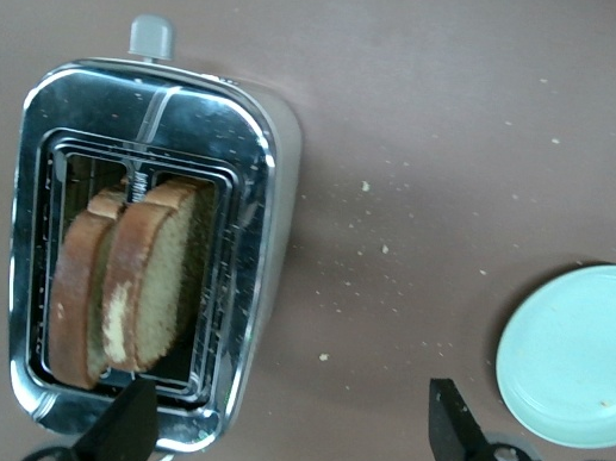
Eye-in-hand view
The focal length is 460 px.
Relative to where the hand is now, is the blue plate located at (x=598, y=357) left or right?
right
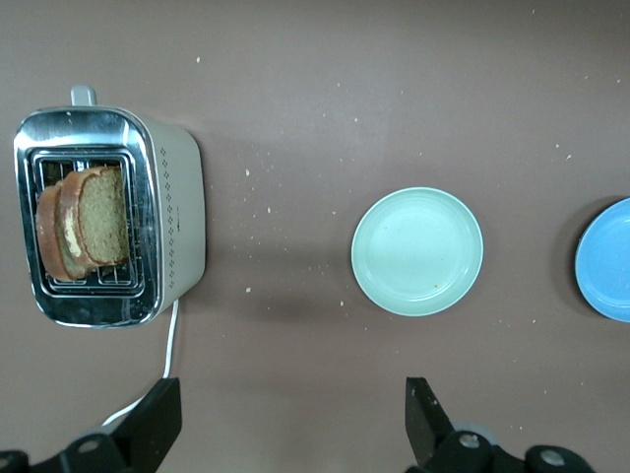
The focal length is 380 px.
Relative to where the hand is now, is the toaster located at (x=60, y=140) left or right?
left
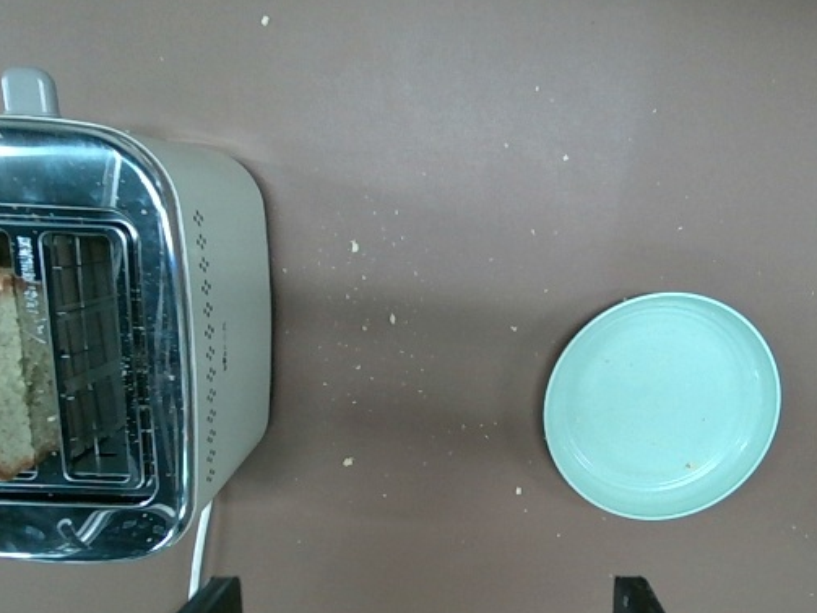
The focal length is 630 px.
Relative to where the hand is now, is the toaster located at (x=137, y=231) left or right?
left
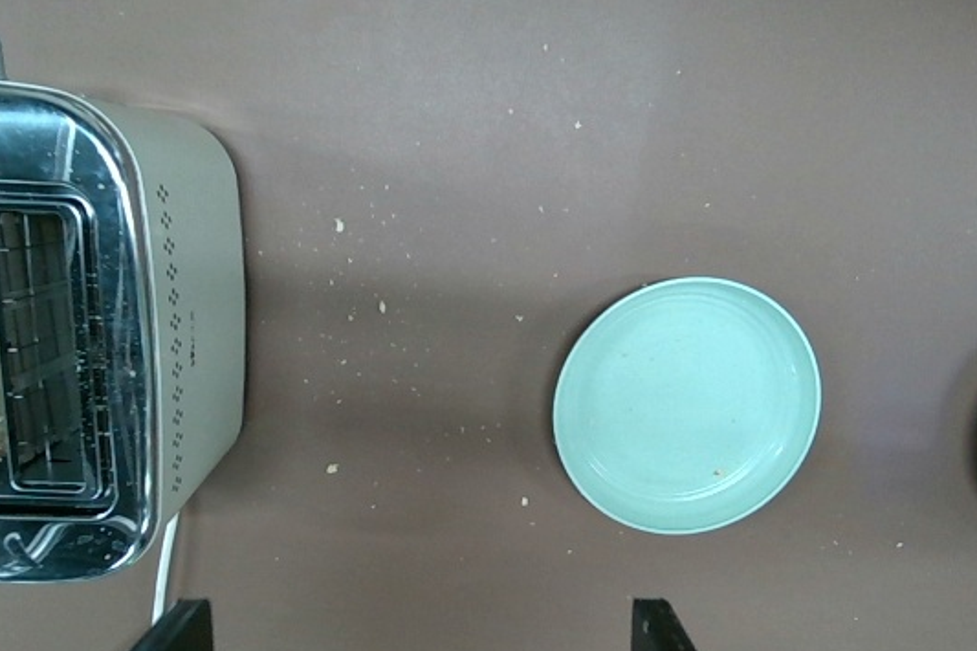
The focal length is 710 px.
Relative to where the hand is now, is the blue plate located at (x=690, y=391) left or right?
right
